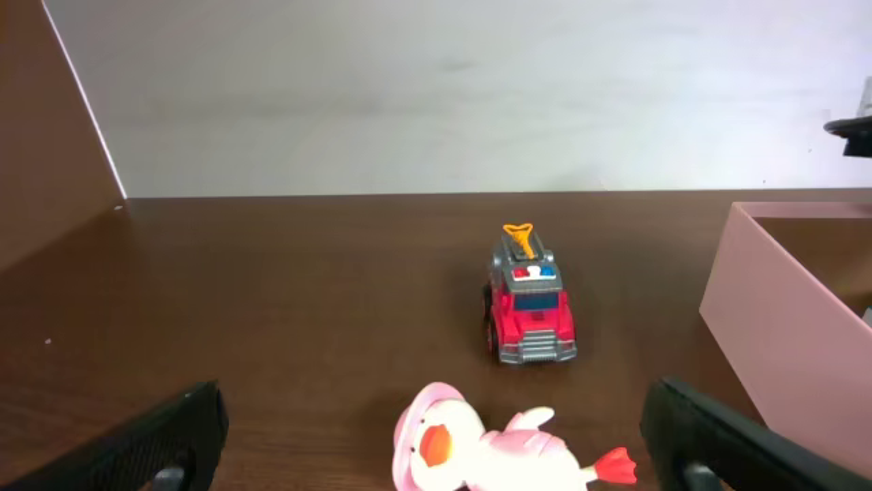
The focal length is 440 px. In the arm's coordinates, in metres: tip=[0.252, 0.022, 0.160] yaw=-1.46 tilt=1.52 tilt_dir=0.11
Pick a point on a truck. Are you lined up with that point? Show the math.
Truck: at (527, 315)
Going straight down, the gripper lands: below the picture
Offset right in the picture ≈ 0.061 m
Offset up in the picture ≈ 0.193 m
Picture right, in the arm's axes = (cos(yaw), sin(yaw)) = (cos(-1.46), sin(-1.46)) = (0.111, -0.994)
Picture up, in the arm's axes = (-sin(yaw), cos(yaw)) = (0.994, 0.111)
Move = offset right * picture right + offset up * picture up = 0.061 * (0.111, -0.994) + 0.193 * (0.994, 0.111) = (0.199, -0.039) m
New position = tip + move = (0.252, 0.022) + (0.199, -0.039) = (0.451, -0.017) m
Length of the move = sqrt(0.199^2 + (-0.039)^2) = 0.203 m
Lined up (within 0.02 m)? 0.203 >= 0.02, so no
